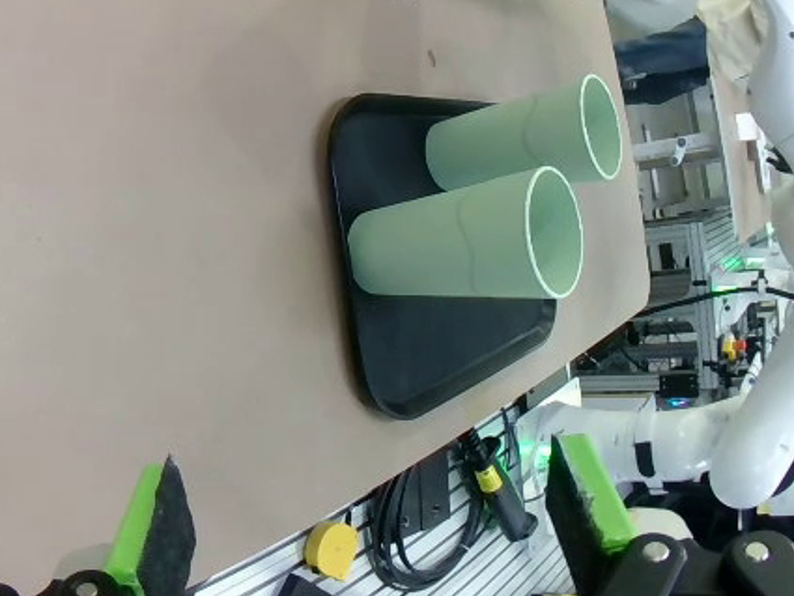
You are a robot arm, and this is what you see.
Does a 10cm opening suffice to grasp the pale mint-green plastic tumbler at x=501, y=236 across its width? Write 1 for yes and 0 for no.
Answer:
1
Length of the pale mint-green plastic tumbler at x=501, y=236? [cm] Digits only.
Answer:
16.9
